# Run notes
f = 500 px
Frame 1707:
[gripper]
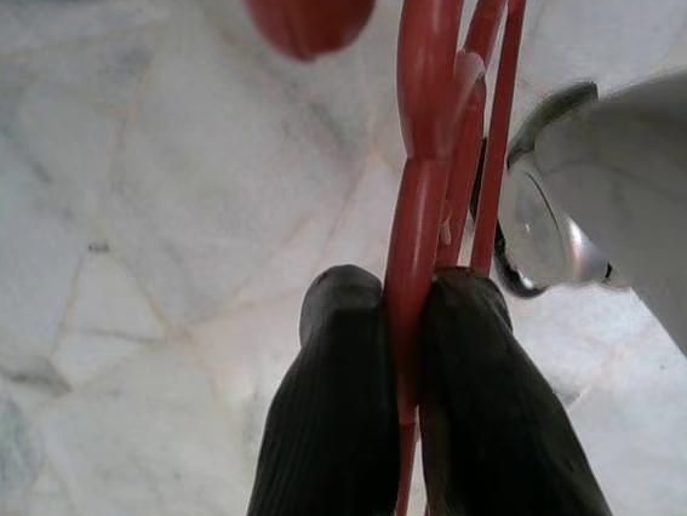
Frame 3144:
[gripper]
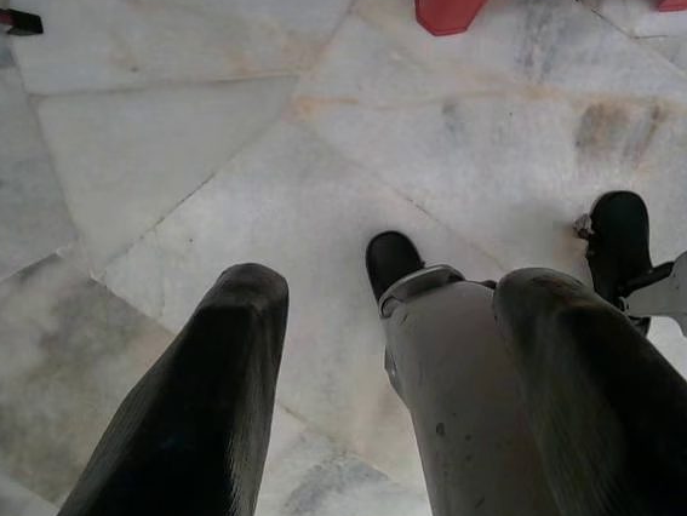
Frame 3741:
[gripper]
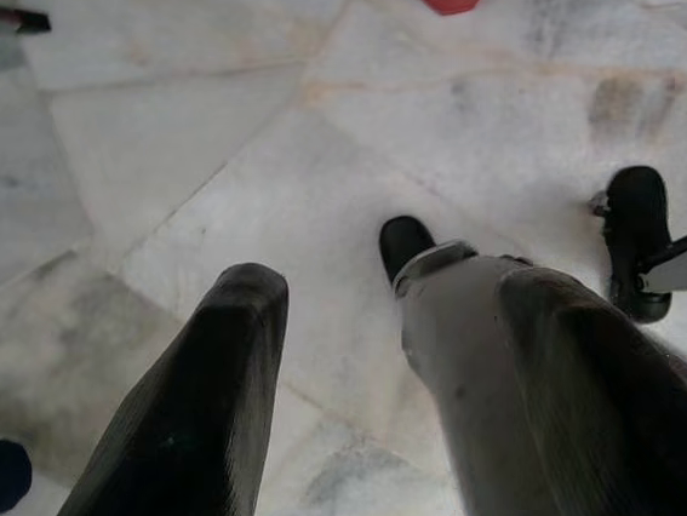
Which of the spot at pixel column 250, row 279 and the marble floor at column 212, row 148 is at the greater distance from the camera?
The marble floor at column 212, row 148.
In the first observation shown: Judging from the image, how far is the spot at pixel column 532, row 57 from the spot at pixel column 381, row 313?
About 55.9 cm.
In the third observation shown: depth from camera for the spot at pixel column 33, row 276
About 65.4 cm.
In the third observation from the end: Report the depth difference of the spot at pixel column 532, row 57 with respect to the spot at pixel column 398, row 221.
About 46.2 cm.
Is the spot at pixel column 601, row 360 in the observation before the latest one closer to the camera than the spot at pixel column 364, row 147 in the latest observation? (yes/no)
Yes.
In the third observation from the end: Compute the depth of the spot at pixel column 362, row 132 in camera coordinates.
About 59.3 cm.
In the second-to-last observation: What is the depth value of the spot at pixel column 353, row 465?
About 65.6 cm.
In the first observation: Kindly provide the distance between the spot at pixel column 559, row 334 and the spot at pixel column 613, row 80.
About 29.6 cm.
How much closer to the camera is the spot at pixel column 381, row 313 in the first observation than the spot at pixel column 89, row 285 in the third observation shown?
57.6 cm.
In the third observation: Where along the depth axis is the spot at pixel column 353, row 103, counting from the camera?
About 60.5 cm.
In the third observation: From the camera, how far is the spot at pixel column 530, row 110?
About 59.4 cm.
